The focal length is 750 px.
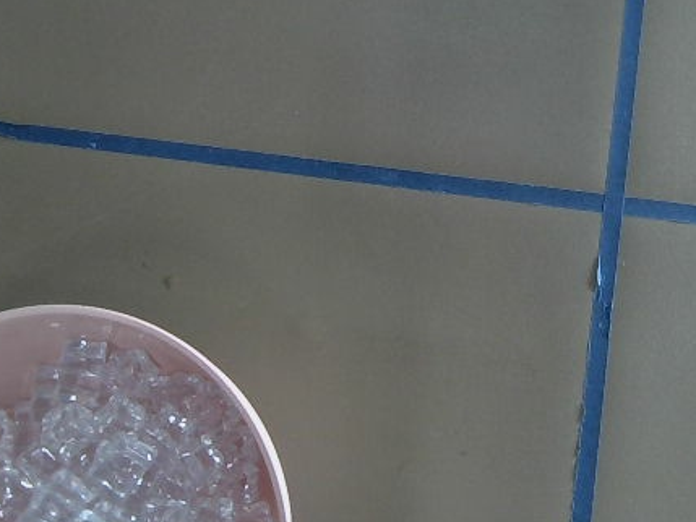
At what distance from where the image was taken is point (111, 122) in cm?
43.5

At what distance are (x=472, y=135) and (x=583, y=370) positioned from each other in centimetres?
14.0

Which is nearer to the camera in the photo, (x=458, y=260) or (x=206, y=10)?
(x=458, y=260)

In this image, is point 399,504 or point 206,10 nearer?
point 399,504

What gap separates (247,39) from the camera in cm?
43.0

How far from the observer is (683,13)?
1.319 ft

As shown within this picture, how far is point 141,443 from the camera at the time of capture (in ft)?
1.211

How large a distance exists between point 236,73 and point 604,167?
0.699 ft

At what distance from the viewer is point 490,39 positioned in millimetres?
413

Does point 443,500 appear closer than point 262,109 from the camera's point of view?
Yes

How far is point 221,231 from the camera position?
421 mm

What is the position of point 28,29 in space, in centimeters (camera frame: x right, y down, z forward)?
(-18.7, -13.6, 44.6)

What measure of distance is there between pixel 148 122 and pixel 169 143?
0.060 feet

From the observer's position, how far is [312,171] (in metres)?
0.418

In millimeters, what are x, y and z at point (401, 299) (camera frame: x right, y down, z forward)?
(29, 21, 405)

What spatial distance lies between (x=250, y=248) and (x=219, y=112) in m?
0.081

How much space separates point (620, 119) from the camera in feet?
1.314

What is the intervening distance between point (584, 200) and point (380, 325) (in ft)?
0.426

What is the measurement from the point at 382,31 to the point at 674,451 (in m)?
0.276

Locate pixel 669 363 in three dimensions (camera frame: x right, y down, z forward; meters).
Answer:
(0.168, 0.054, 0.386)

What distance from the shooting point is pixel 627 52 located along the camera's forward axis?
40.4 cm
